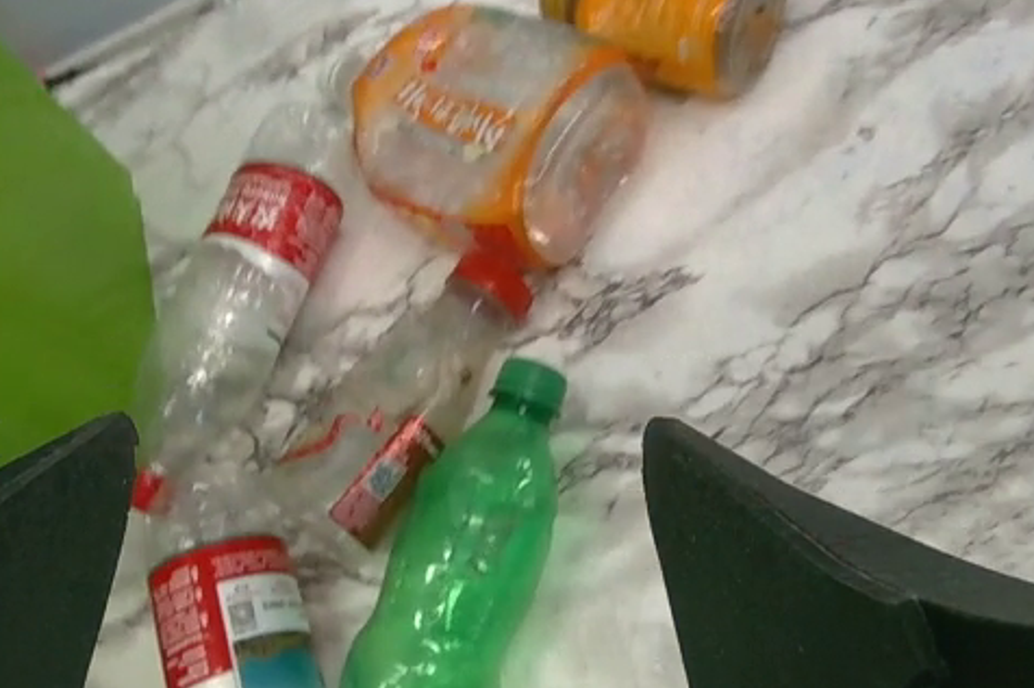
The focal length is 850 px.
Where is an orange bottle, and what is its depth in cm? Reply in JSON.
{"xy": [696, 14], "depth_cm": 38.7}
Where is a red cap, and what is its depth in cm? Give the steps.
Position in the image: (485, 270)
Edges: (461, 256), (530, 302)
Apparent size = √((530 - 461)² + (302 - 256)²) = 83 px
Physical size ≈ 3.8 cm
Depth = focal length · physical size / apparent size = 850 · 3.8 / 83 = 38.9 cm
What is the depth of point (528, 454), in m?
0.34
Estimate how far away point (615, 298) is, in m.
0.41
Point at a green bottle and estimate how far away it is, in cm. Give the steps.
Position in the image: (422, 676)
Edges: (402, 527), (537, 583)
Apparent size = √((537 - 402)² + (583 - 527)²) = 146 px
Physical size ≈ 5.8 cm
Depth = focal length · physical size / apparent size = 850 · 5.8 / 146 = 33.8 cm
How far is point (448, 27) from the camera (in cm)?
44.8
